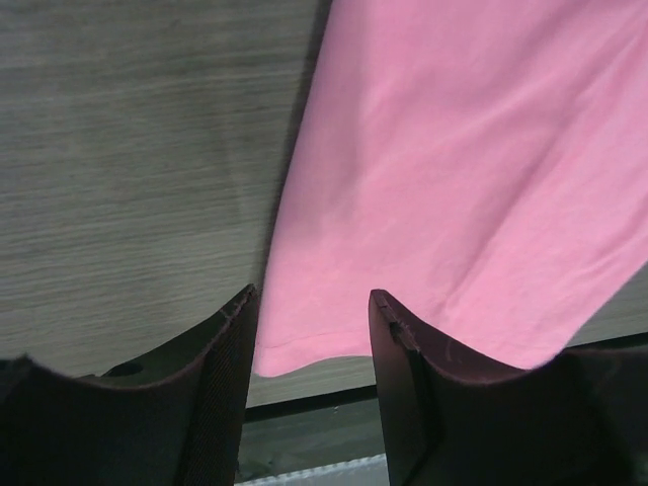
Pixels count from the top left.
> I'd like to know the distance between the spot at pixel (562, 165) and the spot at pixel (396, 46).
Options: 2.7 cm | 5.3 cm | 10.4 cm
10.4 cm
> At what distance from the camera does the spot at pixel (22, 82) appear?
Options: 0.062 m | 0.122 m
0.122 m
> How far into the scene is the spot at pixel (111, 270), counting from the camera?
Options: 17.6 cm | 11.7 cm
17.6 cm
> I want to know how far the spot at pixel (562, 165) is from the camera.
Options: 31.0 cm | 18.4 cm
18.4 cm
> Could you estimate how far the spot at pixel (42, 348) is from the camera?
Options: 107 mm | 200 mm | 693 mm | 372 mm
200 mm
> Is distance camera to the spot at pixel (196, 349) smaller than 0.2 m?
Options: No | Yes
Yes
